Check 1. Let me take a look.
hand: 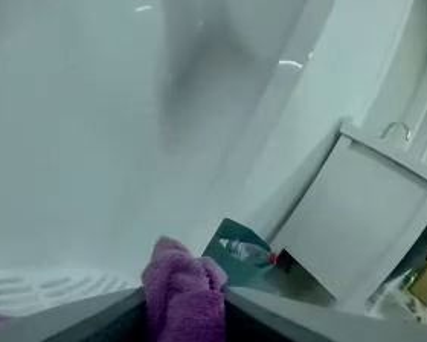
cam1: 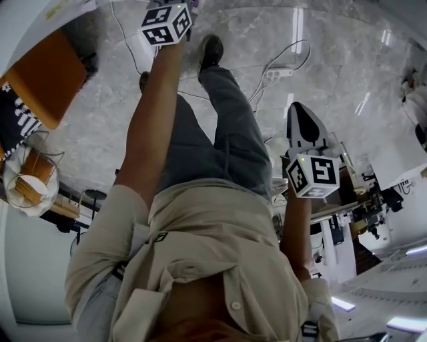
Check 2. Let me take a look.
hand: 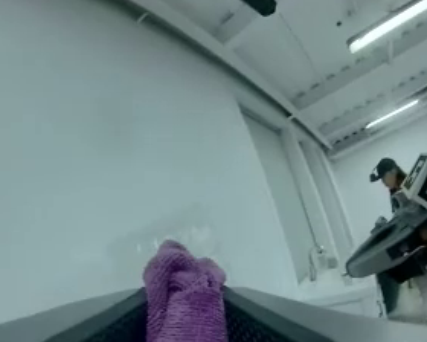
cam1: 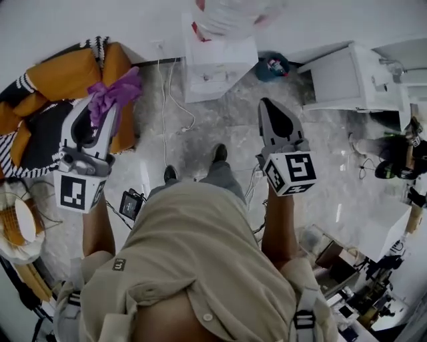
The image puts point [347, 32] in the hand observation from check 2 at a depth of 91 in.
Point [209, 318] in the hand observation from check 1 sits 3 in from the camera.
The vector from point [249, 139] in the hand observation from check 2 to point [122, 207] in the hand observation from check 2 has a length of 56 in.
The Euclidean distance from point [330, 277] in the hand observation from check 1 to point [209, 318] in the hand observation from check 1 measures 40 in.
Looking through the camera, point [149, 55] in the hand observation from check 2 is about 52 in away.
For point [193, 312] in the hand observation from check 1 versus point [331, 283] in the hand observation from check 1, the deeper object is point [331, 283] in the hand observation from check 1.
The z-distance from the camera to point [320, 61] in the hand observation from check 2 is 108 in.
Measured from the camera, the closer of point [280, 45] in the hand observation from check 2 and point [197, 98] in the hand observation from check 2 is point [197, 98] in the hand observation from check 2.
